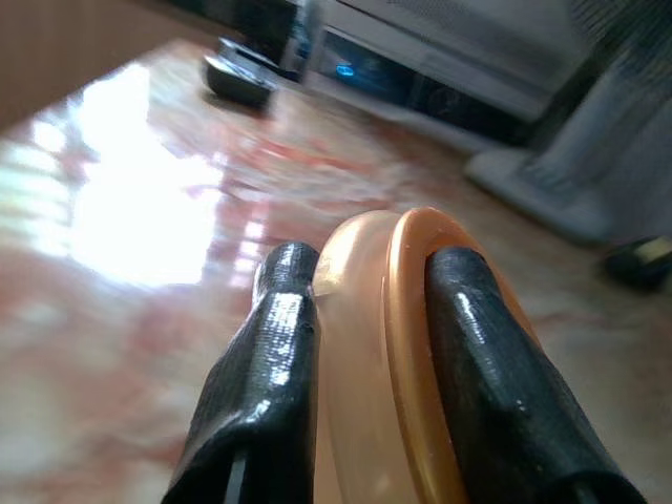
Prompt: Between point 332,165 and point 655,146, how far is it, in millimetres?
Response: Just about 682 millimetres.

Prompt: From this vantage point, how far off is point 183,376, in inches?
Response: Close to 7.6 inches.

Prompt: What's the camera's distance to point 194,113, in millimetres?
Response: Point 194,113 sits about 463 millimetres away.

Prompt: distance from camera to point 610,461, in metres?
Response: 0.056 metres from the camera.

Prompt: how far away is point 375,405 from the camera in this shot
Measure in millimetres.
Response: I'd say 73 millimetres.

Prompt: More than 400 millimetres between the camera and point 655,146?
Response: yep

